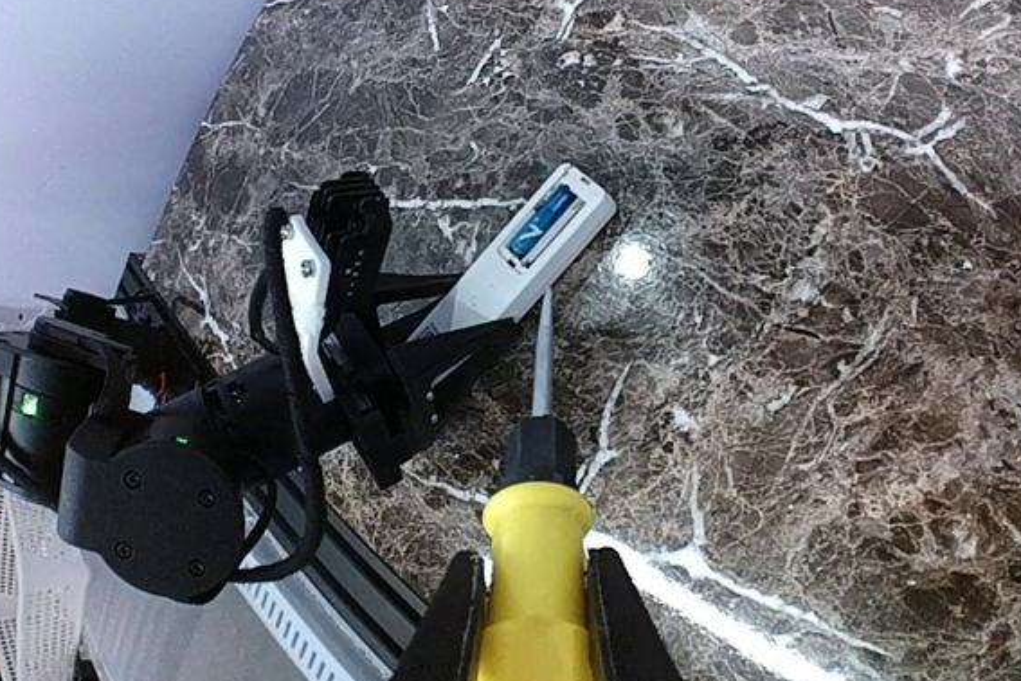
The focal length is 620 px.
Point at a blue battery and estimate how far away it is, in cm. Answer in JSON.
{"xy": [560, 199], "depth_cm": 32.3}
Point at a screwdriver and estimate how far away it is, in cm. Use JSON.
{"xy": [537, 521], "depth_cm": 9.0}
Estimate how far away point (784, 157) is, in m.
0.28
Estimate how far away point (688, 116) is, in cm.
31.6
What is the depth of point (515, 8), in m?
0.41
